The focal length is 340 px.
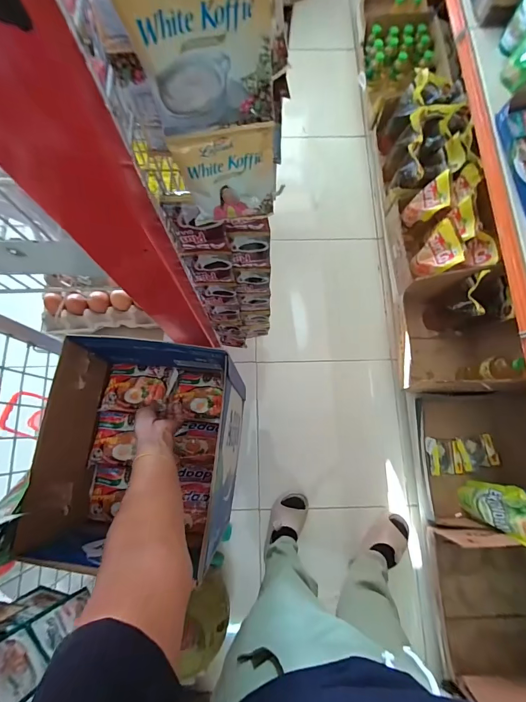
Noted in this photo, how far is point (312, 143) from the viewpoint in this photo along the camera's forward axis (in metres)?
2.238

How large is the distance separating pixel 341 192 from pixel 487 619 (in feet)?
7.265

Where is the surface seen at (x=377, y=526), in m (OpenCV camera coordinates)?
(0.383, 0.586, 1.134)

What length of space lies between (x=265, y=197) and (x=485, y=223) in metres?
1.016

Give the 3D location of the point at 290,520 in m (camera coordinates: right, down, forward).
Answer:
(0.093, 0.571, 1.142)

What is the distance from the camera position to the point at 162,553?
30.3 cm

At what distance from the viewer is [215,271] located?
55.6cm

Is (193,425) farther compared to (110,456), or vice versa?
(193,425)

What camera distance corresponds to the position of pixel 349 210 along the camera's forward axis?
2.274m

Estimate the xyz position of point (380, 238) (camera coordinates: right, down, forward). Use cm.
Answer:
(49.2, -46.8, 141.2)

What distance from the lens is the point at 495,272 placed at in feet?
3.288

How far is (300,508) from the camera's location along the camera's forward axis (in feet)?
3.721

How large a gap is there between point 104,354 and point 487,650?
1423mm

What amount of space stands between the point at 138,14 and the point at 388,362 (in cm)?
130.4

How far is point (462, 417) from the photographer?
117.0 centimetres

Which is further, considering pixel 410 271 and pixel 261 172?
pixel 410 271

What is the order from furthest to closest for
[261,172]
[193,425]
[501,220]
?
[501,220] → [193,425] → [261,172]

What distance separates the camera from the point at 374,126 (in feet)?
4.514

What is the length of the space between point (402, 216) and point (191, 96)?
45.53 inches

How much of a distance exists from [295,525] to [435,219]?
3.785 ft

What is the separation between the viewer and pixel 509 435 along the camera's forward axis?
1.042m

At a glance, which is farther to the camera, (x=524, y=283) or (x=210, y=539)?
(x=524, y=283)

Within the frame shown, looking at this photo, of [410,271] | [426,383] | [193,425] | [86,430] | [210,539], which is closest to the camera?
[210,539]
